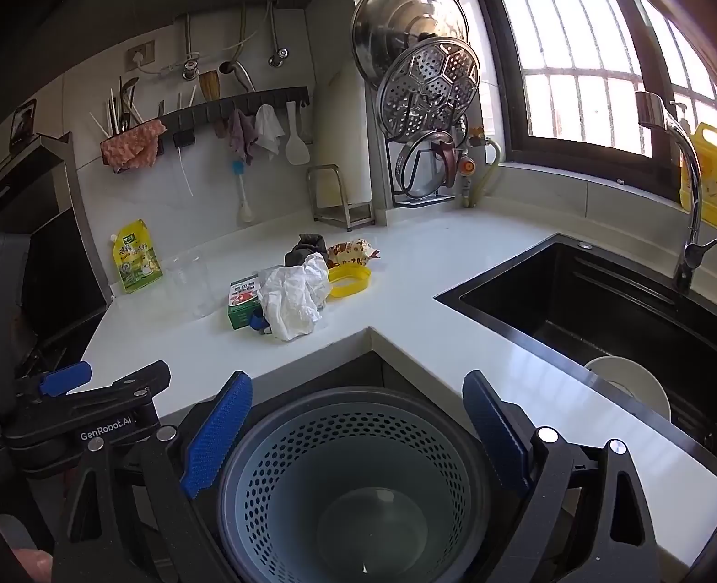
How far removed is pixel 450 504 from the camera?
0.819 feet

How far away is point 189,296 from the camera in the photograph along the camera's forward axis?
1.243ft

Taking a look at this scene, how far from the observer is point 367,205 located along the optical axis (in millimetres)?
687

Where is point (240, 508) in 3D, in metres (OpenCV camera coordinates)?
(-0.126, 0.230, 0.214)

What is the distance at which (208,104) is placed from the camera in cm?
53.3

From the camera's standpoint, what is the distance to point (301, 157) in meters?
0.71

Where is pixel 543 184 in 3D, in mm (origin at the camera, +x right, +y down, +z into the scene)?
(476, -282, 573)

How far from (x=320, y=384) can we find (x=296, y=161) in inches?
24.52

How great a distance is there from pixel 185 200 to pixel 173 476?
0.79m

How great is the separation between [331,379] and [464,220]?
0.54 meters

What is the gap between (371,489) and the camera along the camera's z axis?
40.7cm

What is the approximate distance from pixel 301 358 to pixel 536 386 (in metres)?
0.24

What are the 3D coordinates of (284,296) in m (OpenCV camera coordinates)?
(-0.087, 0.006, 0.325)

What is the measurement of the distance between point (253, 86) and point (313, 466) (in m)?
0.89

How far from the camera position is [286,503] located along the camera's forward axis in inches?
11.83

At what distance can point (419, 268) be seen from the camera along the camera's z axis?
44.6cm

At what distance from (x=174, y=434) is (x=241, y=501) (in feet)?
0.82

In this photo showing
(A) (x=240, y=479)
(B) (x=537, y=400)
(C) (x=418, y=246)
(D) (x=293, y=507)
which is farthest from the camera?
(C) (x=418, y=246)

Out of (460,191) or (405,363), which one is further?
(460,191)

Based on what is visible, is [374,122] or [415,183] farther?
[415,183]

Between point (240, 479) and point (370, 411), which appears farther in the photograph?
point (370, 411)

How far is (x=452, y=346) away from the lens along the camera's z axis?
27.0 centimetres

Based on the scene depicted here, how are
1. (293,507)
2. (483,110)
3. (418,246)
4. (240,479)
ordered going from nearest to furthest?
(240,479), (293,507), (418,246), (483,110)
